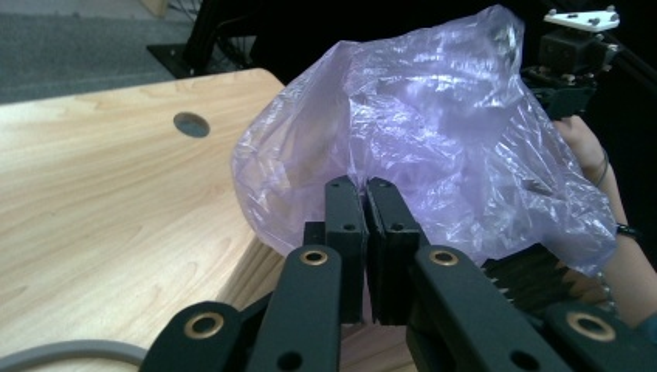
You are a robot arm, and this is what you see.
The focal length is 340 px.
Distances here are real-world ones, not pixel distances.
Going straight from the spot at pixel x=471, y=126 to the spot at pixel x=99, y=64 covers 161 centimetres.
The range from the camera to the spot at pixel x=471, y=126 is 16 centimetres.
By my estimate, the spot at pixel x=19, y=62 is 115 centimetres from the camera.
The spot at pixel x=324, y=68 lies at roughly 16 centimetres from the camera.
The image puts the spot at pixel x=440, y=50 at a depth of 17 centimetres.
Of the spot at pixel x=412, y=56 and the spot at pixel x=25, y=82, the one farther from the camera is the spot at pixel x=25, y=82.
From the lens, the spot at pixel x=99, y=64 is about 134 centimetres away.
